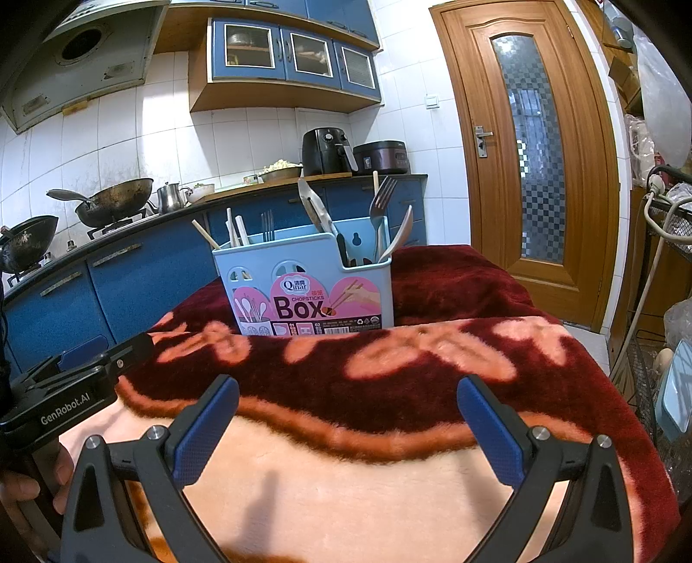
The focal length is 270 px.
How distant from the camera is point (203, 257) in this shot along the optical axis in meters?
0.686

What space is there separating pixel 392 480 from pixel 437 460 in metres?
0.028

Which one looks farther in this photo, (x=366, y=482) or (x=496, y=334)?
(x=496, y=334)

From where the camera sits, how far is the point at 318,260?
0.247 meters

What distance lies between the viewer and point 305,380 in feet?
0.685

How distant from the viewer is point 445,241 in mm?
1510

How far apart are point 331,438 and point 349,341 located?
116mm

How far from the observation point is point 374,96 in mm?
1285

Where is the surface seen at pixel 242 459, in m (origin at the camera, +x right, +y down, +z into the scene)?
(-0.067, 0.102, 0.139)

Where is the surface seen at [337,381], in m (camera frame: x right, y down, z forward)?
(-0.008, 0.064, 0.204)

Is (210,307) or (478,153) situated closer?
(210,307)

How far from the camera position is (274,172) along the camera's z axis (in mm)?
1018

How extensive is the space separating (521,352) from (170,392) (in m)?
0.327

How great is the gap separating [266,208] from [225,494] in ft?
2.693

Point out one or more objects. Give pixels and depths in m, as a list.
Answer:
- blanket-covered bench (432, 498): 0.102 m
- metal utensil (314, 205): 0.282 m

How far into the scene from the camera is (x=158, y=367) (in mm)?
248

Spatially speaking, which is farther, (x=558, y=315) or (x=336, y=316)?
(x=558, y=315)

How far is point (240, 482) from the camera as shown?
0.402 feet
